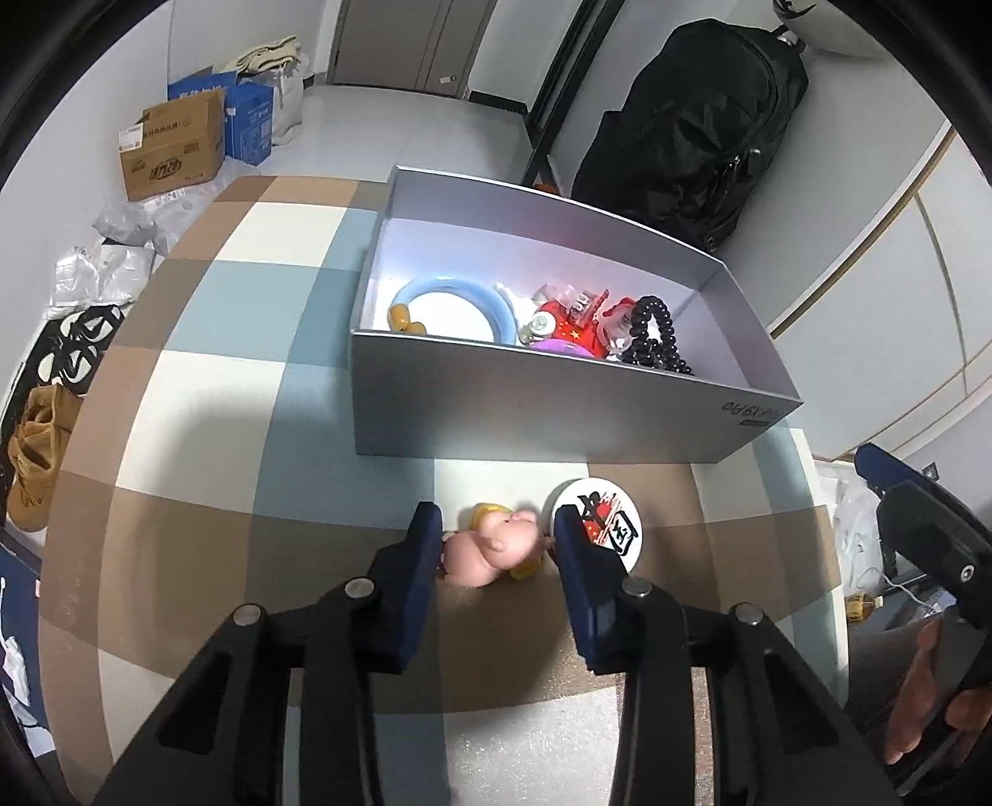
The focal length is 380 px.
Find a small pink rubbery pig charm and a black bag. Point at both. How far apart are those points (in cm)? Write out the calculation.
Small pink rubbery pig charm: at (501, 541), depth ≈ 10.9 cm
Black bag: at (676, 163), depth ≈ 33.3 cm
Offset across the image ≈ 39.7 cm
Depth offset = 33.3 - 10.9 = 22.4 cm
Straight-line distance = sqrt(offset across the image^2 + depth offset^2) = sqrt(39.7^2 + 22.4^2) = 45.6 cm
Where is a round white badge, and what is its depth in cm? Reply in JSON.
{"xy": [611, 521], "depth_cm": 13.9}
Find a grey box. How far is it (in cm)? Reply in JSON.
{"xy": [428, 395], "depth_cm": 10.3}
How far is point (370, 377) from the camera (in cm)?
9.2
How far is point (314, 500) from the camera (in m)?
0.12
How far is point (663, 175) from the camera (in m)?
0.35
